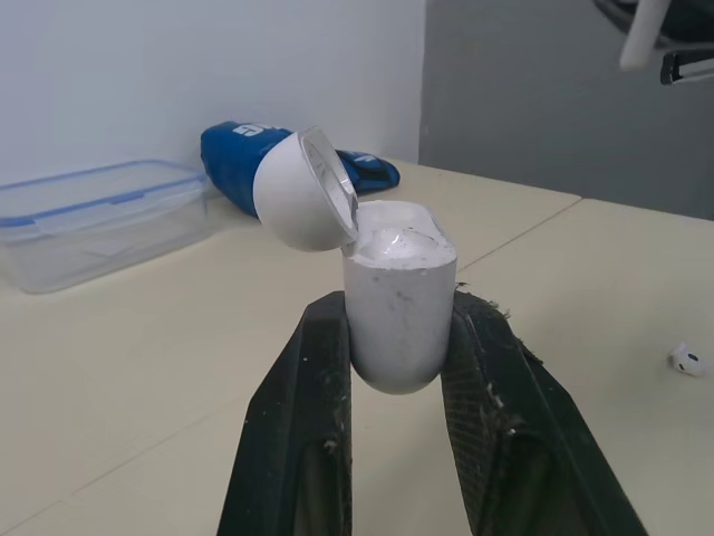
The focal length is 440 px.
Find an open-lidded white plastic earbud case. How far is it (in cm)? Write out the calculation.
Position in the image: (397, 256)
Endpoints: (294, 134), (441, 365)
Apparent size = √((441 - 294)² + (365 - 134)²) = 274 px
True size ≈ 4.9 cm
Distance = focal length × true size / apparent size = 440 × 4.9 / 274 = 7.9 cm
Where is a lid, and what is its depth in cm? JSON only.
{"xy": [304, 190], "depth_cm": 7.2}
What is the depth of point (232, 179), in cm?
57.6
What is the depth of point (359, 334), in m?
0.08
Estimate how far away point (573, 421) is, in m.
0.06
